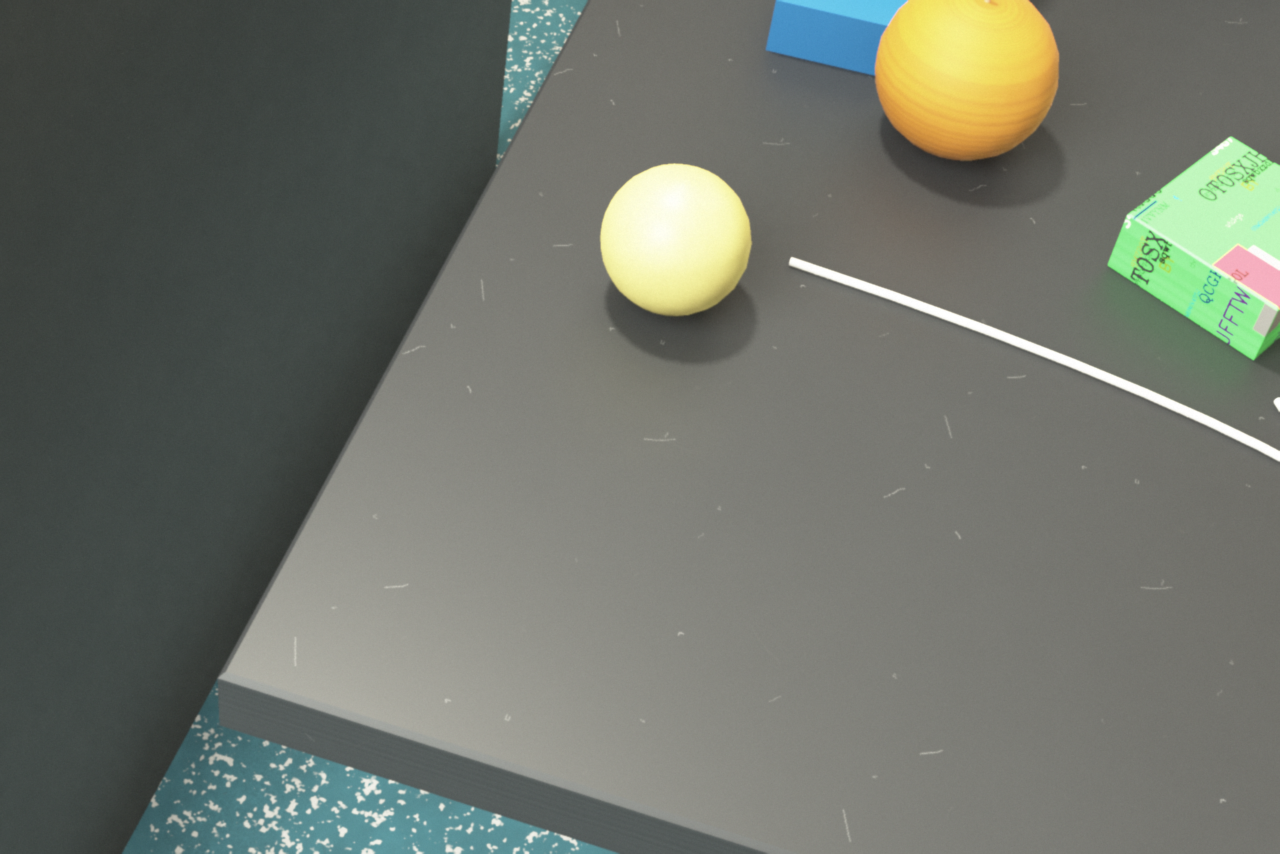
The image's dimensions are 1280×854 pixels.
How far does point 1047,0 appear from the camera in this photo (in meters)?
0.966

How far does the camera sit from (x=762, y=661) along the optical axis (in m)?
0.679

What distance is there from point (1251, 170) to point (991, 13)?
0.419ft

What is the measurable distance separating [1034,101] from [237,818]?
842mm

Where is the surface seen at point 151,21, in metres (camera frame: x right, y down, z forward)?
(-0.245, -0.204, 1.030)

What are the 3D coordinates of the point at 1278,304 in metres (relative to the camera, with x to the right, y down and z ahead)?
(0.246, -0.047, 0.792)

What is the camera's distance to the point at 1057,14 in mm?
959

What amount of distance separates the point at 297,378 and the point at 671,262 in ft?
2.552

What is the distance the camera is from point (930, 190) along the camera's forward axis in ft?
2.816

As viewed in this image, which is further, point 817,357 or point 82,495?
point 82,495

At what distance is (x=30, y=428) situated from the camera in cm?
103.1

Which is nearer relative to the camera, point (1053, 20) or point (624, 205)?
point (624, 205)

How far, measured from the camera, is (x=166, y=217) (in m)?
1.130

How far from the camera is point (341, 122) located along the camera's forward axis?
4.600 feet

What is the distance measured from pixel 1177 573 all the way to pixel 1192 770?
0.084 m

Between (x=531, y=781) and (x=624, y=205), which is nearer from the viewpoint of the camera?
(x=531, y=781)

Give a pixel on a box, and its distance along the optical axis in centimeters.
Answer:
[1213,246], 81.1 centimeters

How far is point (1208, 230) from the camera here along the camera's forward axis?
0.817 m
